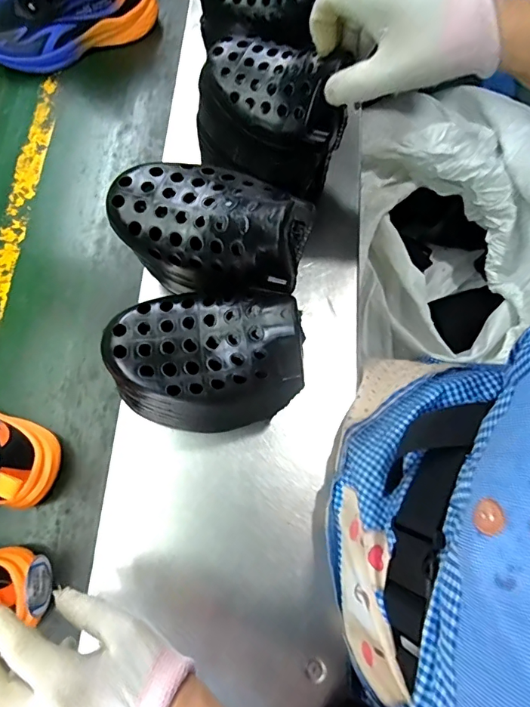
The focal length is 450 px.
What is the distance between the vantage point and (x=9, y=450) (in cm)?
37.7

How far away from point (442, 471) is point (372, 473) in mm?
72

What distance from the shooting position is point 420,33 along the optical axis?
30.2cm

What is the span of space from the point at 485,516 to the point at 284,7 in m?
0.451

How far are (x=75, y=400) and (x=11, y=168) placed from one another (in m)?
0.325

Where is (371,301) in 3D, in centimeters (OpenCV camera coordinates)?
(19.1, -9.6, 81.9)

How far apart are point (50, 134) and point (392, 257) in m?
0.560

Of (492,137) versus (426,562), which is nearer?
(426,562)

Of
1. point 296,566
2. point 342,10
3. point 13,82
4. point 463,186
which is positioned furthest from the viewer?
point 463,186

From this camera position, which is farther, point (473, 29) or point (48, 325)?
point (48, 325)

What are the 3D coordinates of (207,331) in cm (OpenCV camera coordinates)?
(-4.1, -1.6, 31.4)

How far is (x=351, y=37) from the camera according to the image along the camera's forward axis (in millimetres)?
365

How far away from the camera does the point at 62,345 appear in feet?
1.606

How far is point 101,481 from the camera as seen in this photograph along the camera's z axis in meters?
0.439

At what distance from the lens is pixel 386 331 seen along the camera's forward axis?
2.634ft

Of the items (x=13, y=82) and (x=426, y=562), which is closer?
(x=426, y=562)

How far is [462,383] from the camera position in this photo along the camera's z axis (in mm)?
422

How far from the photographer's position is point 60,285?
0.506m

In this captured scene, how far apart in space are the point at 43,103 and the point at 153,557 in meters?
0.592

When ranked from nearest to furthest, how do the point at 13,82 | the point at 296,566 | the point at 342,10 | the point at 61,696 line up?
the point at 61,696 → the point at 342,10 → the point at 296,566 → the point at 13,82

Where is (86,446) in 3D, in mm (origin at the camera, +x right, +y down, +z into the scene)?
(-186, 96, 455)

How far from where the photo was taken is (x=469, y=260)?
3.381 ft

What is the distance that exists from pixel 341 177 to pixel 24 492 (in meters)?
0.469
